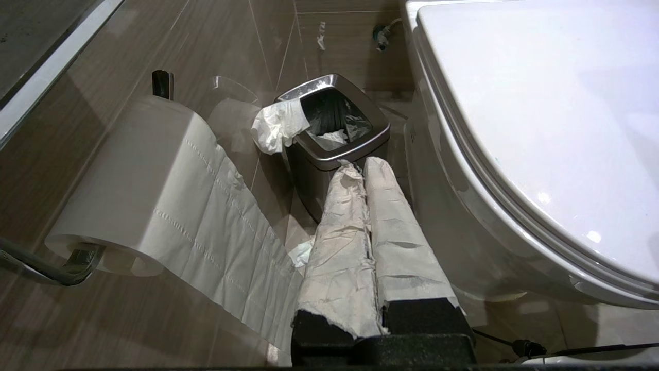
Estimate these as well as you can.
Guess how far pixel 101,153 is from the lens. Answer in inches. Roughly 7.6 inches.
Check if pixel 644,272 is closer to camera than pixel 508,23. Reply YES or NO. YES
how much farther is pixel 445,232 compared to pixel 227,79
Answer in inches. 5.6 inches behind.
